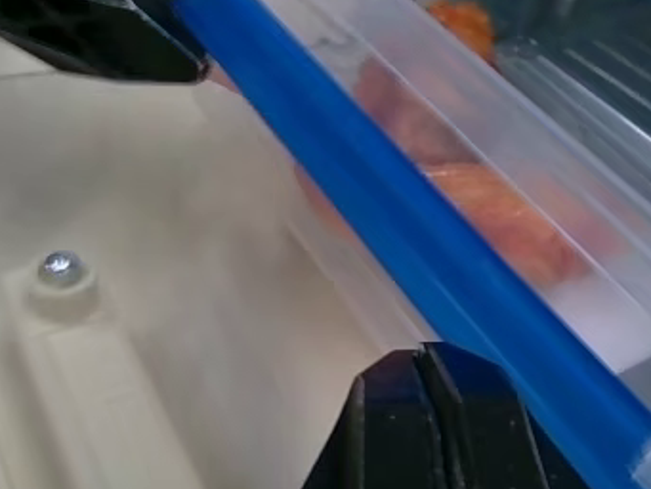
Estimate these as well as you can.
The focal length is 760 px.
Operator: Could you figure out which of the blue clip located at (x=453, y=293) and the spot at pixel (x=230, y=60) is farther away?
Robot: spot at pixel (x=230, y=60)
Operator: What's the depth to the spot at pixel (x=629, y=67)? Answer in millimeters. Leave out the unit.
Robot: 270
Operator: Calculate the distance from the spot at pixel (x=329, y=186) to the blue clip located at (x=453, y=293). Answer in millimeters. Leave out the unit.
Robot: 32
